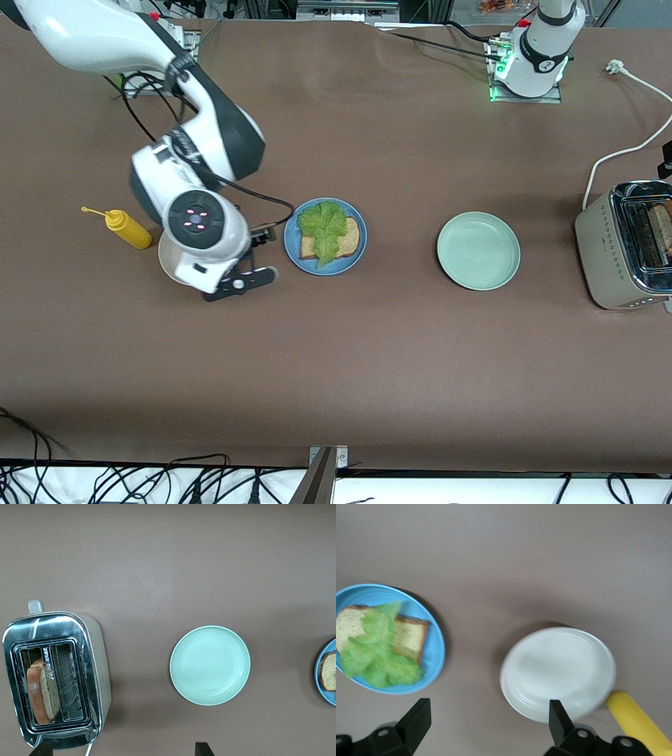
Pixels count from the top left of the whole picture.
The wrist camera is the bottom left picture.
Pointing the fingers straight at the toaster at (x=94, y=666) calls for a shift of 7.0 centimeters to the left and 2.2 centimeters up.
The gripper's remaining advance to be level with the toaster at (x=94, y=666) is 26.3 centimeters.
